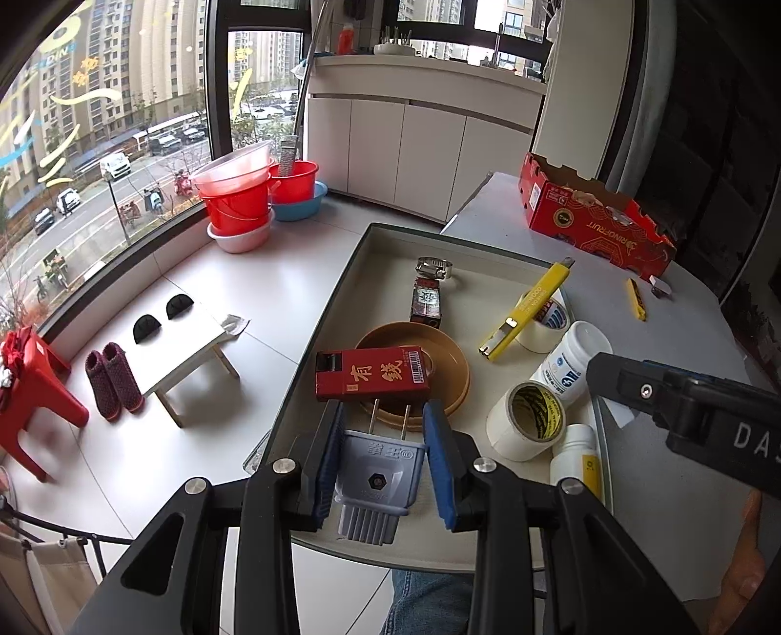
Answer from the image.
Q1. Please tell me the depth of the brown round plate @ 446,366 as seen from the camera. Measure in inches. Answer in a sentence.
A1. It's roughly 8.3 in from the lens.

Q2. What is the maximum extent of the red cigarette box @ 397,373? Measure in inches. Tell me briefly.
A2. Probably 2.6 in.

